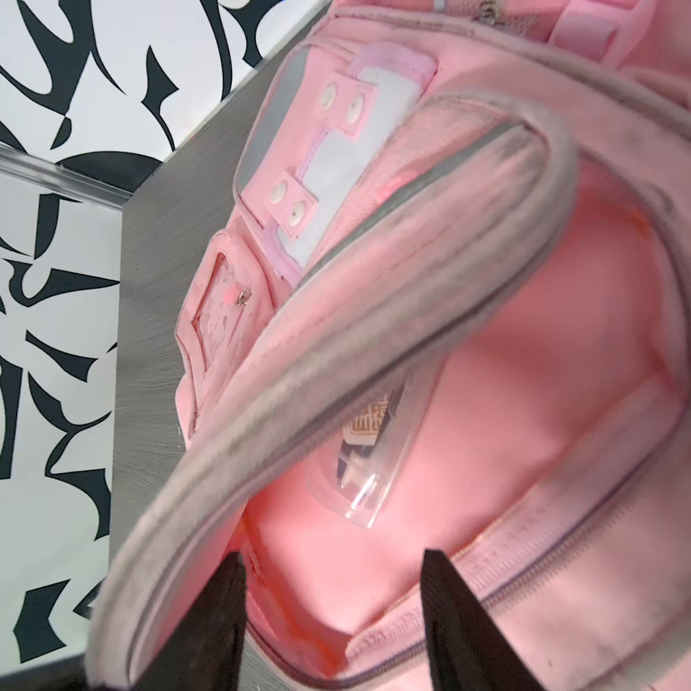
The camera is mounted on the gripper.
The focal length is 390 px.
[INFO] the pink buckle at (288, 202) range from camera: 22.0 centimetres
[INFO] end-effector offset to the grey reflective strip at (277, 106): 3.8 centimetres to the left, 10.7 centimetres up and 25.2 centimetres forward
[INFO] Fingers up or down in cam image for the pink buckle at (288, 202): up
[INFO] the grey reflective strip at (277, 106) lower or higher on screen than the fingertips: higher
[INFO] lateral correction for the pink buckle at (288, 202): 2.5 centimetres to the left
